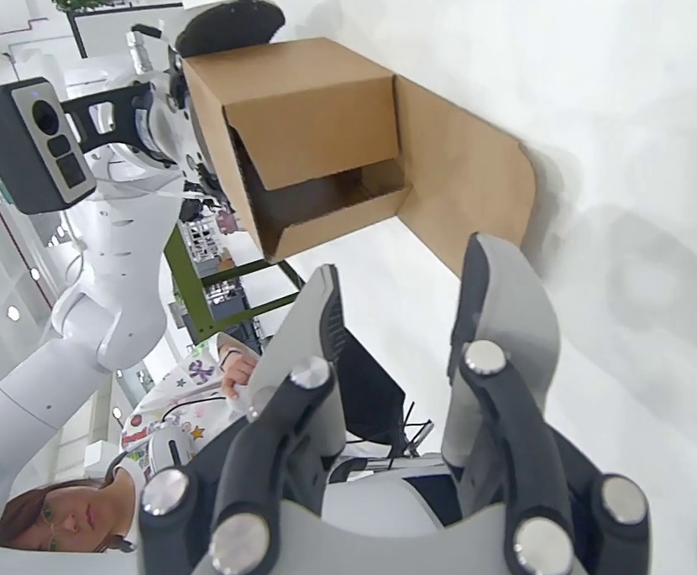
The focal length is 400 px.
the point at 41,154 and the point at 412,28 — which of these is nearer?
the point at 412,28

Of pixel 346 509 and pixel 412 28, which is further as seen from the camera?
pixel 346 509

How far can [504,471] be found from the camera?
6.5 cm

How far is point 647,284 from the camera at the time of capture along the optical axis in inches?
3.90

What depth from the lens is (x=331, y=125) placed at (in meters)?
0.18

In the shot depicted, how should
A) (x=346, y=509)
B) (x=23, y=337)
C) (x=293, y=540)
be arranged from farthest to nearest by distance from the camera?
(x=23, y=337), (x=346, y=509), (x=293, y=540)

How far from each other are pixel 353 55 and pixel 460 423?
0.19 meters

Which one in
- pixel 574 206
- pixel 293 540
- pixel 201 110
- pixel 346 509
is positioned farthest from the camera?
pixel 346 509

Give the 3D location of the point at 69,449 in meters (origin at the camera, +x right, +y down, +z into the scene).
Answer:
(-3.475, 2.010, 5.350)

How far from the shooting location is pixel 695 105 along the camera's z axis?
0.07m

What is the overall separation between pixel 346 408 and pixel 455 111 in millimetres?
748

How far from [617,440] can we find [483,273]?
0.10 metres

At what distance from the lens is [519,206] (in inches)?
5.20

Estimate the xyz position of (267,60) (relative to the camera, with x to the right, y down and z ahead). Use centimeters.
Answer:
(-4.1, -11.3, 19.6)

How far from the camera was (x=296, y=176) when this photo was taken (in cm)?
18.7

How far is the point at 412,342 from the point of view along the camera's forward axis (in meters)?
0.30

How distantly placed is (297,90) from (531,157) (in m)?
0.10

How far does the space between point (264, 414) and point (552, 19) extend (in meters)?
0.12

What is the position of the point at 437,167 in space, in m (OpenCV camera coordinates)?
(0.039, -0.054, 0.173)

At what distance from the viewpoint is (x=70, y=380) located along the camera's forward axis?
53.2 centimetres

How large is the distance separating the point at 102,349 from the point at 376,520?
0.39 meters

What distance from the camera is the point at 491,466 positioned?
70 mm

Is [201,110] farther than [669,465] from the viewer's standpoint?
Yes
